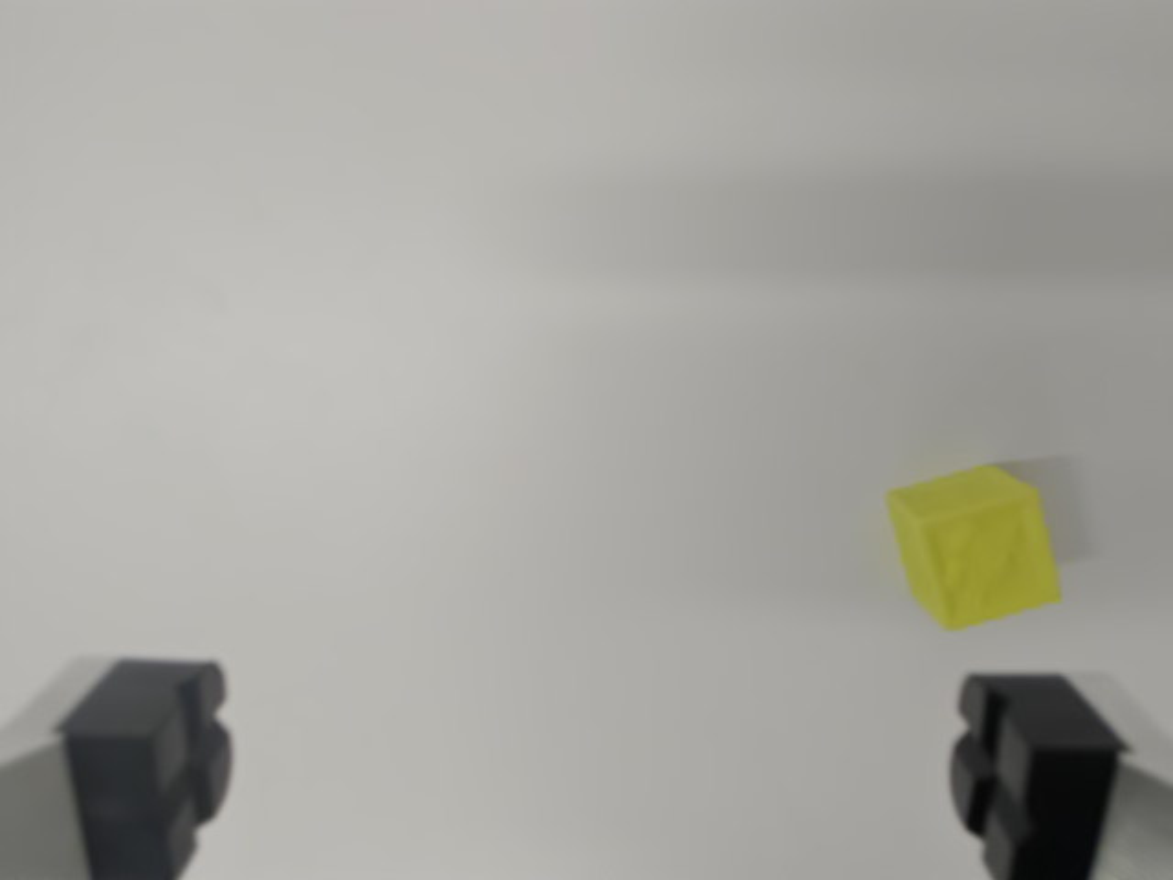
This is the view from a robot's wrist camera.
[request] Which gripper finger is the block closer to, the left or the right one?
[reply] The block is next to the right gripper finger.
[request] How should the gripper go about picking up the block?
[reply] Centre the open fingers over the block, turn them to line up with two opposite sides, then lower and close gently.
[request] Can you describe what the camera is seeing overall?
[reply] The view shows a plain, pale grey surface with soft shadows across it. A single yellow cube sits toward the right side. Two dark gripper fingers reach in from the lower left and lower right corners.
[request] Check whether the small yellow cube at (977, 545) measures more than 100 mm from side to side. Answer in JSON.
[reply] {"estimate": false}
